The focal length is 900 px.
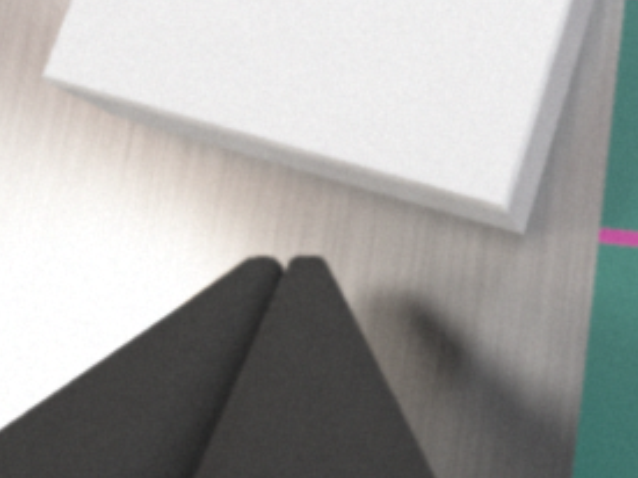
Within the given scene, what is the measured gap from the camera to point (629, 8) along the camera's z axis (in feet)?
0.477

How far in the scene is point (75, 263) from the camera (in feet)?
0.566

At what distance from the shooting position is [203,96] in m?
0.142

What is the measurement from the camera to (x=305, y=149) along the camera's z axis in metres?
0.135

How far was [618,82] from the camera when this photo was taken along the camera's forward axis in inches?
5.69

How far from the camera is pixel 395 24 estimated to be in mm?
133

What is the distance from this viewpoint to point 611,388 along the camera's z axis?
0.139 meters

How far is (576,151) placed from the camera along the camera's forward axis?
145 mm
